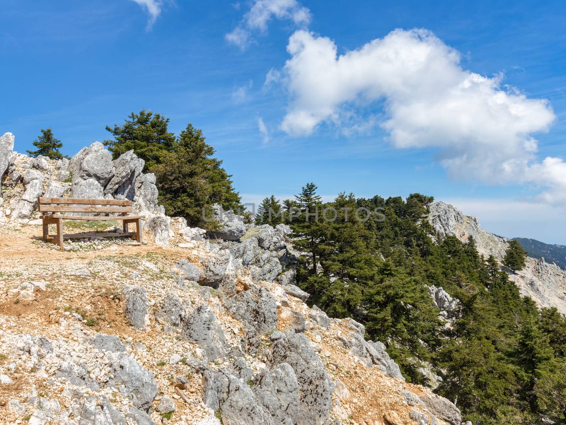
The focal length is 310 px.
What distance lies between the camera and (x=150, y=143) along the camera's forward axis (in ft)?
119

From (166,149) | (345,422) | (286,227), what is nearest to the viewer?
(345,422)

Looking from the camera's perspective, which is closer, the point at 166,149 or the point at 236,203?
the point at 166,149

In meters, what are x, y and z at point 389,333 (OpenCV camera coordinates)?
(9.24, 10.51, 26.18)

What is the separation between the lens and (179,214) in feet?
94.8

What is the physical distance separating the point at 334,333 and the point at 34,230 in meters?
18.2

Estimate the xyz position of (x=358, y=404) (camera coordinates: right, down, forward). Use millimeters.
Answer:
(2906, 7331, 11574)

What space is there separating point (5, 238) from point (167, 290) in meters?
10.4

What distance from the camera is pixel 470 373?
23908 mm

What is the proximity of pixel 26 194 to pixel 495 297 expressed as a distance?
240 feet

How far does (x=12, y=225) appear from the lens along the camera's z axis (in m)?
18.3

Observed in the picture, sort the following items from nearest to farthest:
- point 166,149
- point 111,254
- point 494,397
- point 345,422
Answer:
point 345,422 → point 111,254 → point 494,397 → point 166,149

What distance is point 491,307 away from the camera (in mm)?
35269

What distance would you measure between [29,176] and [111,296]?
1731 cm

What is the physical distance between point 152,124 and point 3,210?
68.5ft

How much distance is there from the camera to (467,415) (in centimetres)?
2273

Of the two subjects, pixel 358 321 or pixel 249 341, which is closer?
pixel 249 341

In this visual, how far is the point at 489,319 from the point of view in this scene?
118 ft

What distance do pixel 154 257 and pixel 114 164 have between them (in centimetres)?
1455

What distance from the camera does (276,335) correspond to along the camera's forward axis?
1210 cm

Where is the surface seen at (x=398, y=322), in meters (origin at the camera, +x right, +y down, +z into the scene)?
(10.09, 9.64, 26.41)

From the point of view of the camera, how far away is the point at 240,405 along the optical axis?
325 inches

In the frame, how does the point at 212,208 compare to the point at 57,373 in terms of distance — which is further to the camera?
the point at 212,208
